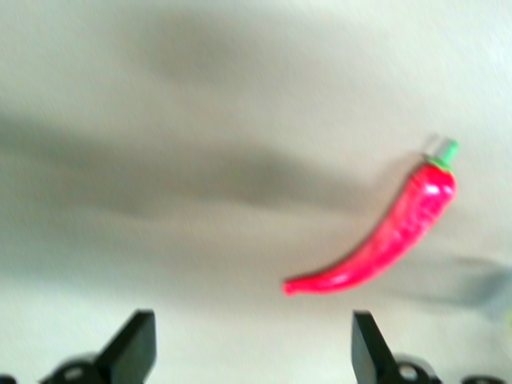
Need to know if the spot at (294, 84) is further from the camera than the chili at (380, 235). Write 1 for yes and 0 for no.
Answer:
0
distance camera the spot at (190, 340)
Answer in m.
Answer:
0.336
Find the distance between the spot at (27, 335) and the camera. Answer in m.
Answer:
0.304
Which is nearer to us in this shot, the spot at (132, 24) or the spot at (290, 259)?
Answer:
spot at (132, 24)
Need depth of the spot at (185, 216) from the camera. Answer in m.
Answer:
0.266
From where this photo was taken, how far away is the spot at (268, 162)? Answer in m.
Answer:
0.252
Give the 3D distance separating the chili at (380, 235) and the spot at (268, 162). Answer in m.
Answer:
0.114
